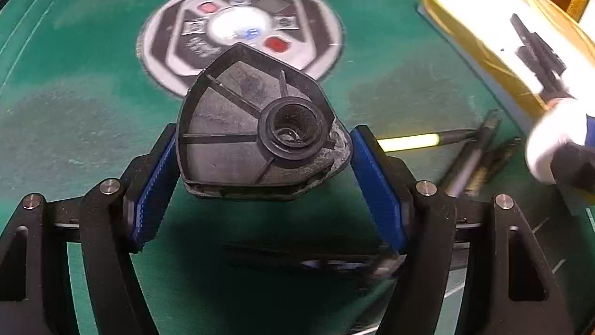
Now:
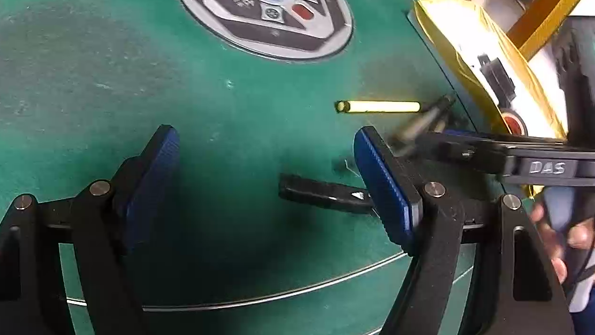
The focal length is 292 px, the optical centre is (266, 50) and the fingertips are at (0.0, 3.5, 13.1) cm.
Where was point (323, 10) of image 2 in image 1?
[303, 35]
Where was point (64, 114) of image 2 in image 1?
[46, 188]
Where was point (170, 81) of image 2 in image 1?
[128, 151]
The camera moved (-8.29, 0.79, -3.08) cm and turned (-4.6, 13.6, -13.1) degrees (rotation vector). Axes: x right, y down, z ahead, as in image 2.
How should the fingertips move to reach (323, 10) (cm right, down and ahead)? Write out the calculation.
Same point in image 1: (303, 35)
Lens distortion: small
Without the rotation = (303, 35) rotated by (4.6, -13.6, 13.1) degrees = (239, 12)
Parallax in x = 239 - 323 = -84 px
Pixels from centre = 239 - 266 = -27 px
Depth = (focal length * move right - pixels from centre * move ahead) / parallax = (292 * (-8.29) - (-27) * (-3.08)) / (-84) = (-2420.68 - 83.16) / (-84) = -2503.84 / (-84) = 29.8 cm
Right of the camera = (x - centre x) * depth / focal length = (323 - 266) * 29.8 / 292 = 5.8 cm
Down from the camera = (y - centre y) * depth / focal length = (10 - 50) * 29.8 / 292 = -4.1 cm
From the fingertips = (right, down, depth) - fingertips = (5.8, -4.1, 29.8) - (0.0, 3.5, 13.1) = (5.8, -7.6, 16.7) cm
Between the fingers? no
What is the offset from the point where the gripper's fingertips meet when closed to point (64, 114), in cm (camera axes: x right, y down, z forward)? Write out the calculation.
Same point in image 1: (46, 188)
Lens distortion: too large to triangulate
Depth by eye ≈ 13.8 cm
Right of the camera ≈ -11.8 cm
Down from the camera ≈ 3.7 cm
From the fingertips = (right, down, depth) - fingertips = (-11.8, 3.7, 13.8) - (0.0, 3.5, 13.1) = (-11.8, 0.2, 0.7) cm
Between the fingers? no
